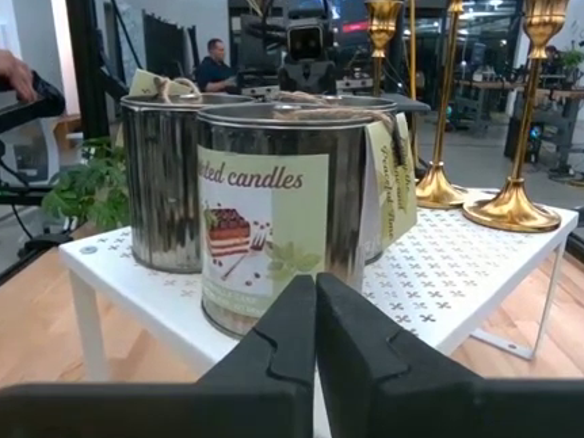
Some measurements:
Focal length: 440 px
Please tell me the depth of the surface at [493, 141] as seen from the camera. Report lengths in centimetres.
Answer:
559.2 cm.
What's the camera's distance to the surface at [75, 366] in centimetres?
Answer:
36.9 cm.
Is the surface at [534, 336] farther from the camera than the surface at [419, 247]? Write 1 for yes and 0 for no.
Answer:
1
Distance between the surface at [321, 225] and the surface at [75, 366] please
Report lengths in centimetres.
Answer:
31.1 cm.
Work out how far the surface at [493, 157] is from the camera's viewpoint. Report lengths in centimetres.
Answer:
494.4 cm.
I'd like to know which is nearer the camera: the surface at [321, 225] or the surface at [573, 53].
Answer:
The surface at [321, 225].
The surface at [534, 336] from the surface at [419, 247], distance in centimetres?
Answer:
23.4 cm.
